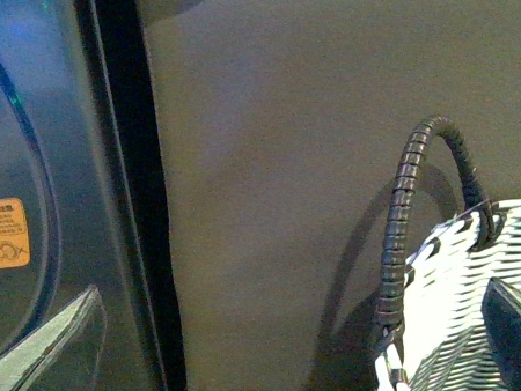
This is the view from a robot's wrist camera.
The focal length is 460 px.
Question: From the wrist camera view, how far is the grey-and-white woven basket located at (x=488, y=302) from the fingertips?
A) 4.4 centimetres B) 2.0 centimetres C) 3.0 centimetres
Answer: A

